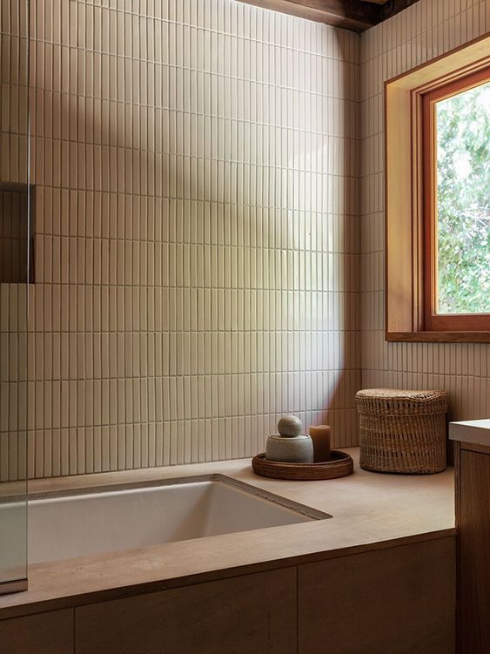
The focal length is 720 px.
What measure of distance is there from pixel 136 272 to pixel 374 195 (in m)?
0.91

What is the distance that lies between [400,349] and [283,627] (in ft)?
4.15

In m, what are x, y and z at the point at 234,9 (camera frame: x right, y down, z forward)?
(-0.03, -1.03, 2.33)

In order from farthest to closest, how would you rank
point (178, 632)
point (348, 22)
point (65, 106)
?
point (348, 22), point (65, 106), point (178, 632)

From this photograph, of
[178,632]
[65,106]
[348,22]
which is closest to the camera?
[178,632]

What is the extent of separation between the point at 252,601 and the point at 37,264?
1147 mm

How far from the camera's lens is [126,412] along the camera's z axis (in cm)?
215

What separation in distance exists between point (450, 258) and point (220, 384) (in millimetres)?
862

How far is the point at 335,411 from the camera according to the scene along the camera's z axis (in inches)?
99.3

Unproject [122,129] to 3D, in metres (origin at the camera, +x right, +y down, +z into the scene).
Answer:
(-0.37, -0.59, 2.15)

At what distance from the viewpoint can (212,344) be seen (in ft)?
7.49

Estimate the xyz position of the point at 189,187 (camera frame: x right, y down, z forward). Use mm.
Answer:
(-175, -437, 2248)

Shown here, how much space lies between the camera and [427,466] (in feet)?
6.98

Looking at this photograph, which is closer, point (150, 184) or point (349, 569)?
point (349, 569)

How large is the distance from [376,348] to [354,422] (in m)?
0.28

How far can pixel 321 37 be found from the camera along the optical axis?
8.21ft

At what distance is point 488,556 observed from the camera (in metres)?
1.51

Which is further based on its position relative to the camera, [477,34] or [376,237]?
[376,237]

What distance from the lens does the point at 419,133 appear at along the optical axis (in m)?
2.46

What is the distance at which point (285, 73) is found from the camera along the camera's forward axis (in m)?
2.42

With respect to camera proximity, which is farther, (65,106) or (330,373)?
(330,373)

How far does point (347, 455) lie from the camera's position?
2201 millimetres

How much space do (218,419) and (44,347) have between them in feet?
1.97
